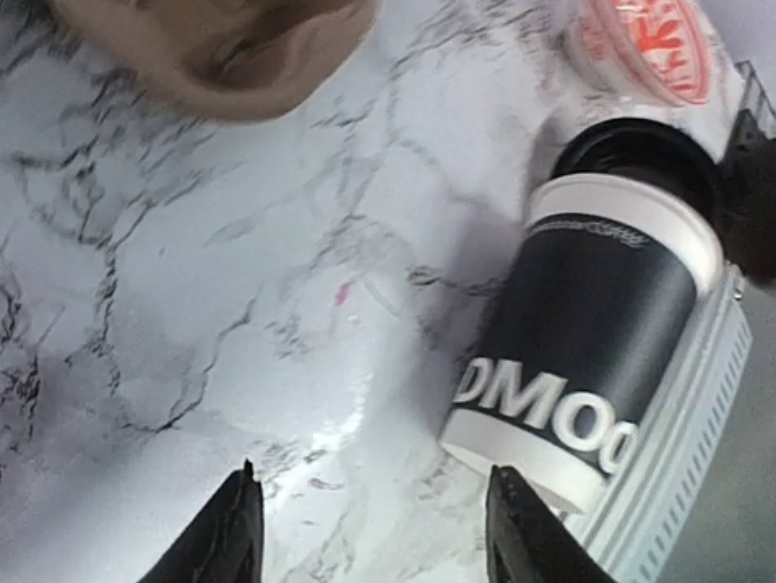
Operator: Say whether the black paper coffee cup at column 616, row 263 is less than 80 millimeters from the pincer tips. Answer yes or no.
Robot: no
